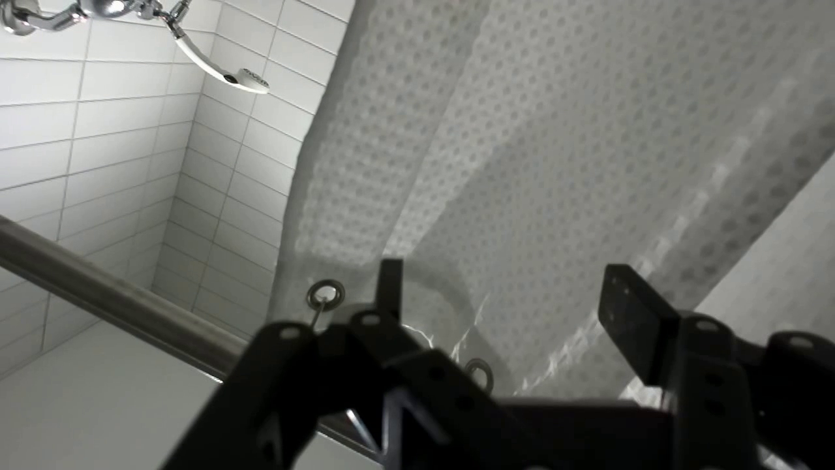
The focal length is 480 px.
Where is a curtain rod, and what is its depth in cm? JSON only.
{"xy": [118, 294], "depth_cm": 27.7}
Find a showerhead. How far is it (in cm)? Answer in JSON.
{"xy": [252, 79], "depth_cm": 99.6}
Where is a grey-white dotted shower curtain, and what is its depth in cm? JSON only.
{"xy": [522, 169], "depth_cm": 24.0}
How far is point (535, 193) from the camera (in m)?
0.232
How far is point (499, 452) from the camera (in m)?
0.071
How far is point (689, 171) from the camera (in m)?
0.190
